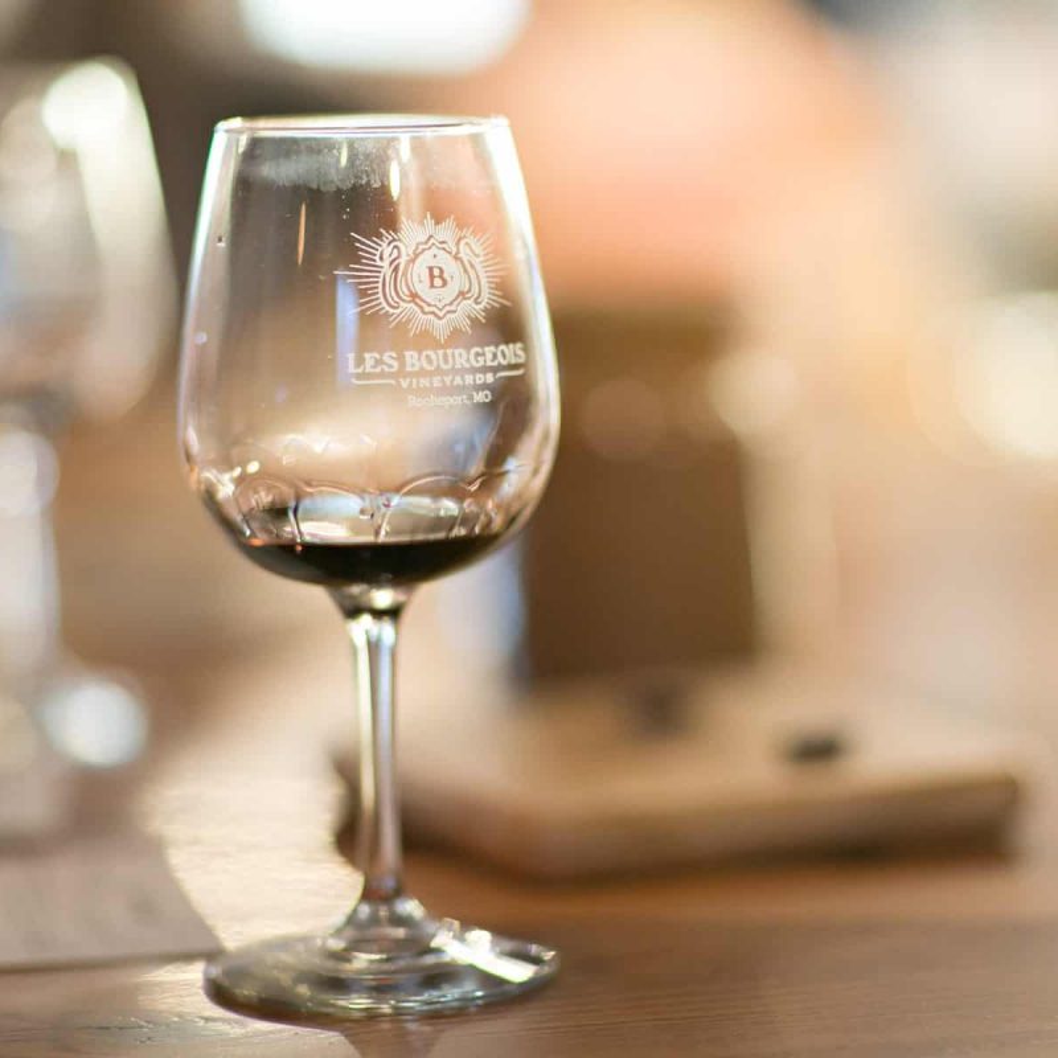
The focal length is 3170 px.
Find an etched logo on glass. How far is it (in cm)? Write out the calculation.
Location: (427, 275)
Endpoints: (339, 271), (497, 286)
Span in pixels = sqrt((497 - 339)^2 + (286 - 271)^2) = 159 px
True span: about 3.5 cm
Distance = focal length * true span / span in pixels = 3170 * 3.5 / 159 = 69.8 cm
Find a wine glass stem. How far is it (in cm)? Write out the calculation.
Location: (377, 754)
Endpoints: (372, 611), (382, 899)
Span in pixels = sqrt((382 - 372)^2 + (899 - 611)^2) = 288 px
True span: about 6.6 cm
Distance = focal length * true span / span in pixels = 3170 * 6.6 / 288 = 72.6 cm
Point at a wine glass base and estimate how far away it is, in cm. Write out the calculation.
Location: (377, 976)
Endpoints: (205, 984), (557, 966)
Span in pixels = sqrt((557 - 205)^2 + (984 - 966)^2) = 352 px
True span: about 7.8 cm
Distance = focal length * true span / span in pixels = 3170 * 7.8 / 352 = 70.2 cm
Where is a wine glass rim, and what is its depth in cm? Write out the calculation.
Location: (361, 124)
Endpoints: (216, 130), (507, 122)
Span in pixels = sqrt((507 - 216)^2 + (130 - 122)^2) = 291 px
True span: about 6.4 cm
Distance = focal length * true span / span in pixels = 3170 * 6.4 / 291 = 69.7 cm
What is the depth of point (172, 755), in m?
0.992
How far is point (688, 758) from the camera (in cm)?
87.8
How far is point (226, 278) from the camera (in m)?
0.701
